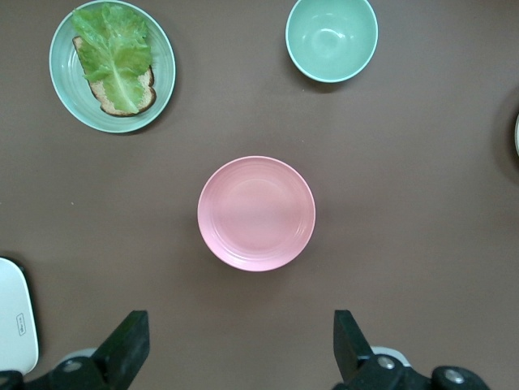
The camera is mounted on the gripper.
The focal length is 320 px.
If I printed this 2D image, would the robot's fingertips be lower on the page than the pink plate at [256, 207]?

Yes.

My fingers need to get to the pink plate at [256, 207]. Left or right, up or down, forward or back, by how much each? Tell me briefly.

0.000m right, 0.013m up and 0.388m forward to reach the pink plate at [256, 207].

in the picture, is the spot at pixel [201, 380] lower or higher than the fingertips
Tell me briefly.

In the picture, the spot at pixel [201, 380] appears lower than the fingertips.

